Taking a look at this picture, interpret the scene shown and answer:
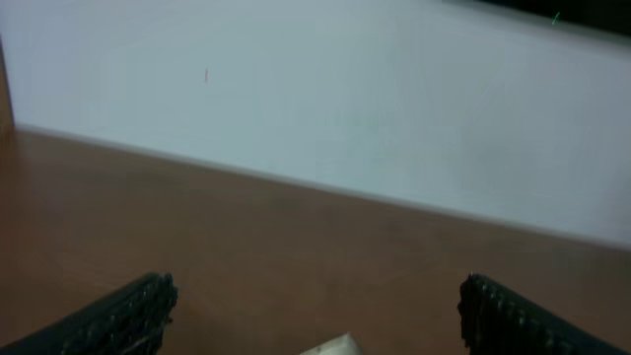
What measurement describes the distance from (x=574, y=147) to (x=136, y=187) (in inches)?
31.28

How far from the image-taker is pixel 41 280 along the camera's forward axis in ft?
0.998

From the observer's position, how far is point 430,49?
54.7 cm

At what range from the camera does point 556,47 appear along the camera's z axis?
1.803ft

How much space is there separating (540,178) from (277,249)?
562 mm

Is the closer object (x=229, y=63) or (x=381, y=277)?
(x=381, y=277)

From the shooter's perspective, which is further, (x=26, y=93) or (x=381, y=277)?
(x=26, y=93)

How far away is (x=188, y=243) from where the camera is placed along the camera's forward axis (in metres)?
0.398

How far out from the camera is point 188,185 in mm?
526

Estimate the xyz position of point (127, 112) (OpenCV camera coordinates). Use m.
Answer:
(-0.351, -0.120, 0.585)

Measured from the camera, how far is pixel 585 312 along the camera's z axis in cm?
44.6

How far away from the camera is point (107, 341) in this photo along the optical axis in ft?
0.235

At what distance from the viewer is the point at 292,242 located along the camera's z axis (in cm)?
44.7

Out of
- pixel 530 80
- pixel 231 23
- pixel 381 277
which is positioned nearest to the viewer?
pixel 381 277

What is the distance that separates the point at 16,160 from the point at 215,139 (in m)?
0.295

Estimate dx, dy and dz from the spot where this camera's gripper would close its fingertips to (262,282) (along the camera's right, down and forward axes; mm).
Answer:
(-63, 86, 271)

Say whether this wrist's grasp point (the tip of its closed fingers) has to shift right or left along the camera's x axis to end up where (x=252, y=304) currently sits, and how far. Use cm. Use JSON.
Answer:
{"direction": "left", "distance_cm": 6.8}

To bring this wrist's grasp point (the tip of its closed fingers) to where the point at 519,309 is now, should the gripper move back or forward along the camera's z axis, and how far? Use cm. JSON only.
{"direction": "back", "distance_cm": 2.1}

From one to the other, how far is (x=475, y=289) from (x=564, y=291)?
52.8 centimetres

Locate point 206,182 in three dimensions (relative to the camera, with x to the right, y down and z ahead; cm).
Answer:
(-19.1, 0.8, 54.6)

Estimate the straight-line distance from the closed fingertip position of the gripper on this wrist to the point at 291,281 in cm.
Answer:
29.7

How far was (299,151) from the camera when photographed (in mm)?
613

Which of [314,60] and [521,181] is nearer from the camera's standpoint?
[314,60]

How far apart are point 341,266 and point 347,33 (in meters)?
0.377

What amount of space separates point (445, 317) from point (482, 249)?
0.703 ft

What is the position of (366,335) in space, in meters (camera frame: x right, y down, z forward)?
(0.049, 0.163, 0.329)

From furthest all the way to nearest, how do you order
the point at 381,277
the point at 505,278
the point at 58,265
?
the point at 505,278 → the point at 381,277 → the point at 58,265
